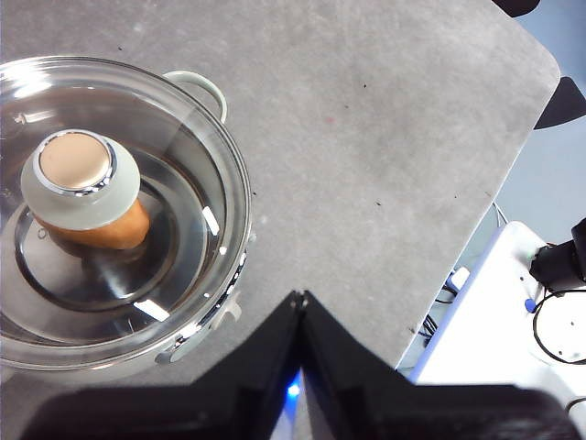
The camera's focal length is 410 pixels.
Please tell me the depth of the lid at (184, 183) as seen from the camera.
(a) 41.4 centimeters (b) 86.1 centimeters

(a) 41.4 centimeters

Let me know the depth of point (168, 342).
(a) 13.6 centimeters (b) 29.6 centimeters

(b) 29.6 centimeters

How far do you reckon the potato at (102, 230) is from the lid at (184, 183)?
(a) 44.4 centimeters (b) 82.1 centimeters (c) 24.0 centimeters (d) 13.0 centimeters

(d) 13.0 centimeters

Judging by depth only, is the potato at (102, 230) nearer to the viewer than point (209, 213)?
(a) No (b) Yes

(b) Yes

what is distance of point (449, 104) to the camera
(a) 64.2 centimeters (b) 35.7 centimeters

(a) 64.2 centimeters

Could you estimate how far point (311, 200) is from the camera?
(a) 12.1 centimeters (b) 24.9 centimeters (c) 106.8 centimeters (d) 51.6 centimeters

(d) 51.6 centimeters

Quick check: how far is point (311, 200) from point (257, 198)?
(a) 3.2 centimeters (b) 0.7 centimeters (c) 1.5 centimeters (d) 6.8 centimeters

(d) 6.8 centimeters

